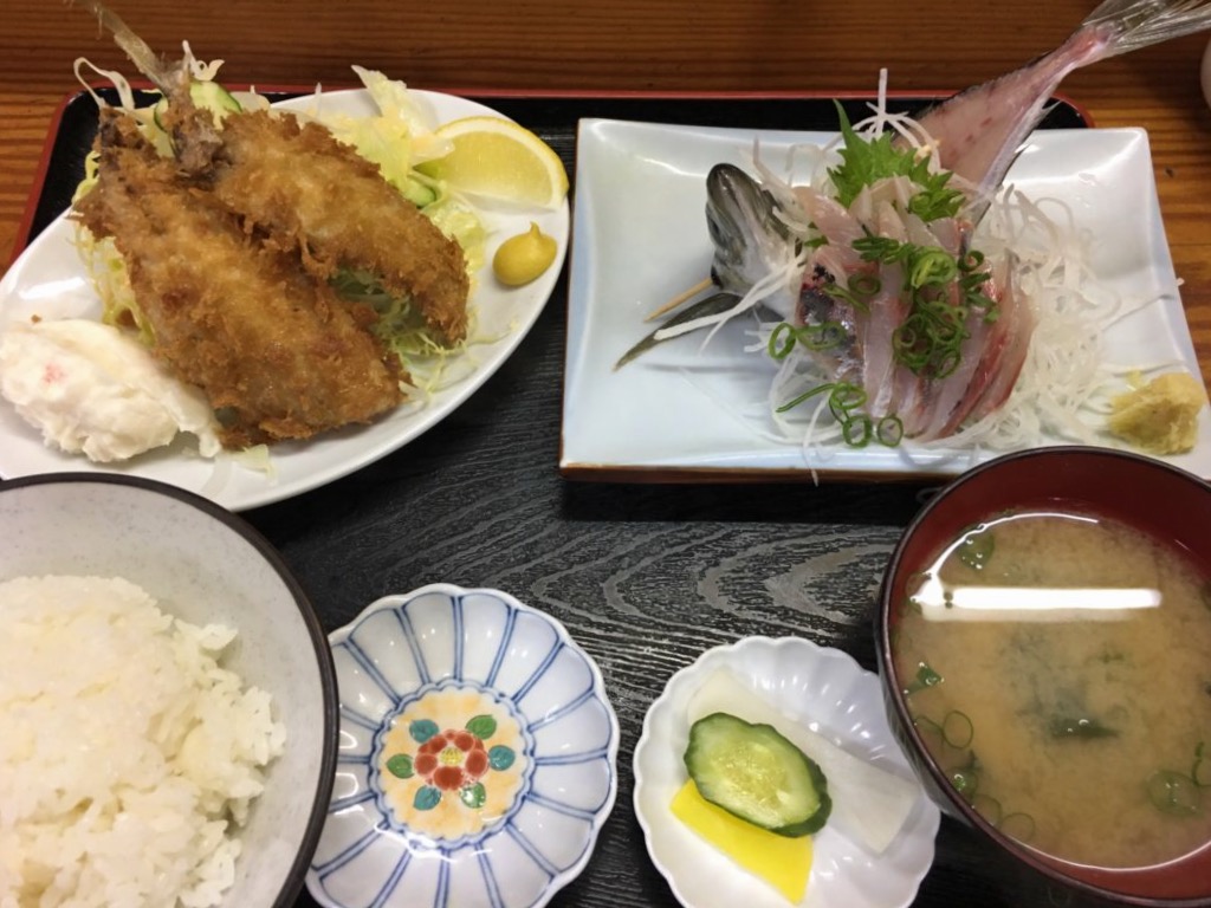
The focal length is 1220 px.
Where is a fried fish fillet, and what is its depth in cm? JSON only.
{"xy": [233, 303], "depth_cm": 38.9}
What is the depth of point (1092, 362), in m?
0.433
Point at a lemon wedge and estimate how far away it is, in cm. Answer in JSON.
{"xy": [499, 162], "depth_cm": 46.1}
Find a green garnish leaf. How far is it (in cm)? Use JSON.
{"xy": [891, 164], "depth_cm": 42.6}
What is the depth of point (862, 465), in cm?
40.2
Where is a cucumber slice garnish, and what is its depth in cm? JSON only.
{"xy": [757, 774], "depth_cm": 33.7}
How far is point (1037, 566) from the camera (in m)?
0.347
